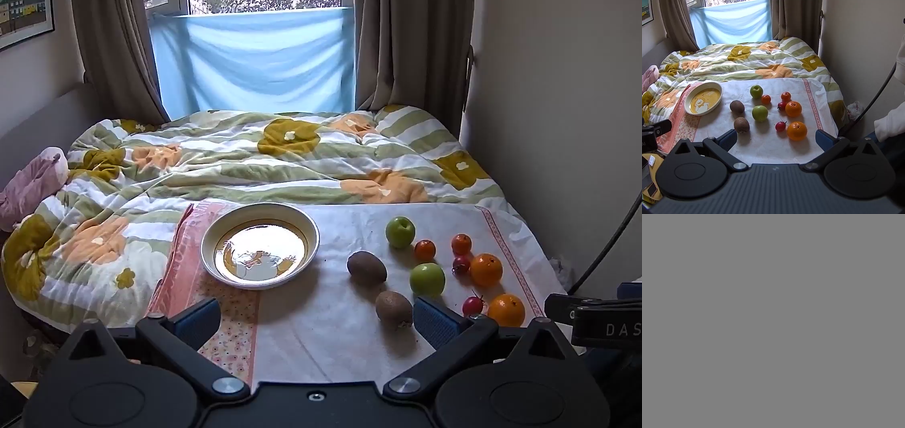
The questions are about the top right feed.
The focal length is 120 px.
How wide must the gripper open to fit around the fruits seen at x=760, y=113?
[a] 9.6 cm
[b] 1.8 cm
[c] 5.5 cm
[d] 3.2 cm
[c]
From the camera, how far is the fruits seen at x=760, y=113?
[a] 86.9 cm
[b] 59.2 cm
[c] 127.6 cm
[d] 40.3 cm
[d]
